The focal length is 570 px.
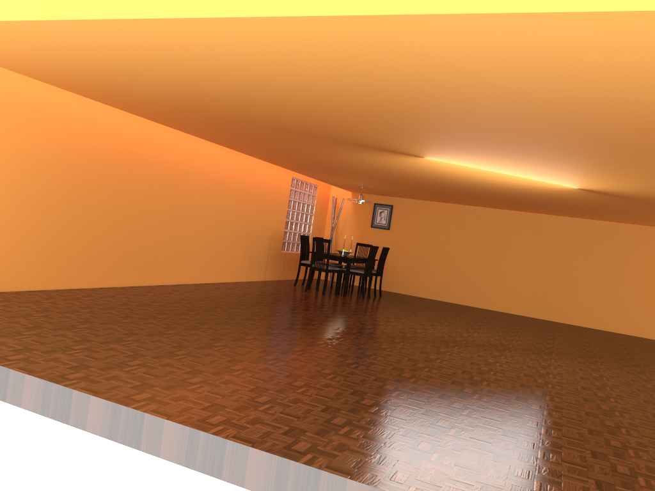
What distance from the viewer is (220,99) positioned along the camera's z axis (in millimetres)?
4023

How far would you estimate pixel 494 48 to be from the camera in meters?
2.28

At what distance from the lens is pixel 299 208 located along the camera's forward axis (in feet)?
31.9

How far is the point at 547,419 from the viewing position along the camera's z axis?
3300 mm

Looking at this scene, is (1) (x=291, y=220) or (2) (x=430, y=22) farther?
(1) (x=291, y=220)

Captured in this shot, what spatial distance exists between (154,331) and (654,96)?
339 centimetres

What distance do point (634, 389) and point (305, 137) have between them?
137 inches

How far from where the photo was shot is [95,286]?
5.71m

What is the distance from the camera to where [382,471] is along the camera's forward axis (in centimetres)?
220

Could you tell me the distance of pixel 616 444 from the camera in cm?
300

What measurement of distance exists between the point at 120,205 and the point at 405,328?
3246 mm

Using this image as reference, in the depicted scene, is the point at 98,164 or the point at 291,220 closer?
the point at 98,164

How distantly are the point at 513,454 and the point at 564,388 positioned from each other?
1836mm

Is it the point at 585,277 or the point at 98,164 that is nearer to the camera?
the point at 98,164

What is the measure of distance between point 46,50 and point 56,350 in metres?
1.76

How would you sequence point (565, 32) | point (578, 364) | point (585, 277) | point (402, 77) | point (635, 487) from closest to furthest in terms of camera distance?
point (565, 32), point (635, 487), point (402, 77), point (578, 364), point (585, 277)

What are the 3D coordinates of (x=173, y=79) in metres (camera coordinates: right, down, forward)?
(-0.98, -1.06, 3.63)

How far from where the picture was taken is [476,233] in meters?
9.76

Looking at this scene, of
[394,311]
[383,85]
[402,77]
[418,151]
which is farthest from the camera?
[394,311]

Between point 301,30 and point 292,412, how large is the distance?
1.75 m

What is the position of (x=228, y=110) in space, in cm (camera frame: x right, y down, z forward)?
(-77, -105, 439)

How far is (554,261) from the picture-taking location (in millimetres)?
9258

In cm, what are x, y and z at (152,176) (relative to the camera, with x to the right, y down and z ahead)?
(-192, -76, 624)
